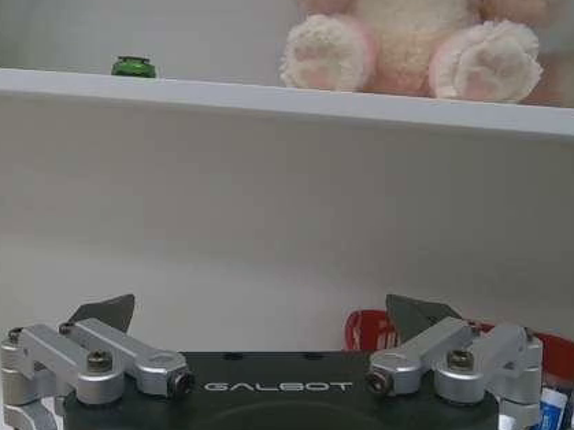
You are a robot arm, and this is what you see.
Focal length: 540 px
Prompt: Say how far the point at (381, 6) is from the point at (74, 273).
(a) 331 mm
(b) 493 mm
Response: b

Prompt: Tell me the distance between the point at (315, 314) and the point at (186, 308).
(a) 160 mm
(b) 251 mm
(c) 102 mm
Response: a

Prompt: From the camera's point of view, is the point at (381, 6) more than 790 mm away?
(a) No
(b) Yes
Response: a

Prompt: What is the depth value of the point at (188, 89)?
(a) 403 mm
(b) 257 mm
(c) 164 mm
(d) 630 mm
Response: a

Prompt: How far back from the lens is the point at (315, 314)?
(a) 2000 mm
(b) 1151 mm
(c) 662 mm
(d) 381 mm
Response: c

